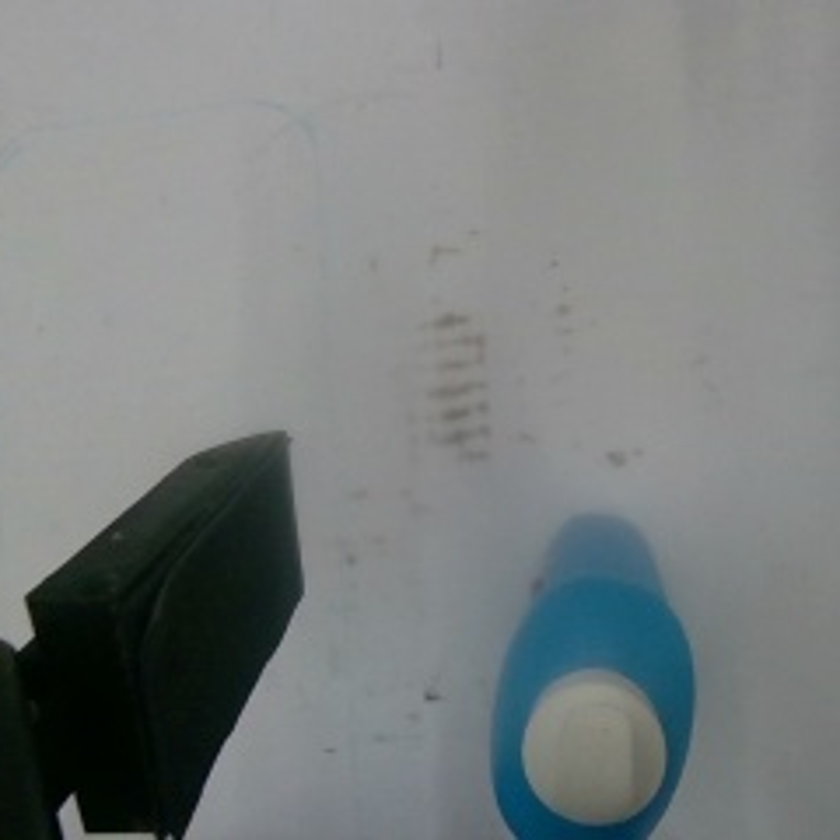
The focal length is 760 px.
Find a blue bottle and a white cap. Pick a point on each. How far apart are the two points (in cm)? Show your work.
Blue bottle: pixel (596, 691), depth ≈ 17.2 cm
White cap: pixel (596, 736), depth ≈ 16.5 cm
Gap in the image plane ≈ 0.7 cm
Depth gap = 17.2 - 16.5 = 0.7 cm
Total distance = √(gap in the image plane² + depth gap²) = √(0.7² + 0.7²) = 1.0 cm
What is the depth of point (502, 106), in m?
0.366
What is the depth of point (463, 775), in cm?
36.1
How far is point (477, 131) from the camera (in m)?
0.367
